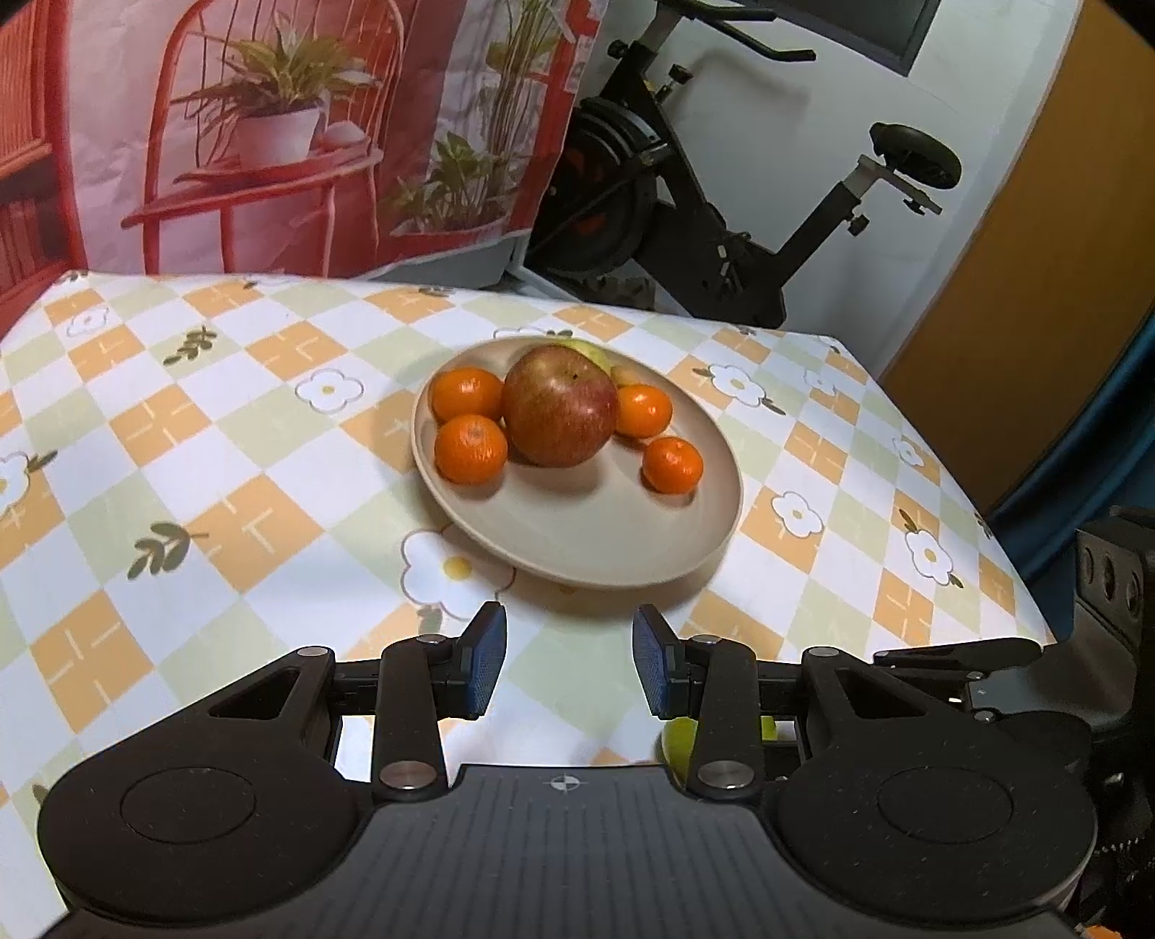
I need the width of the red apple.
Roughly 63 mm

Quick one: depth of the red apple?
Roughly 268 mm

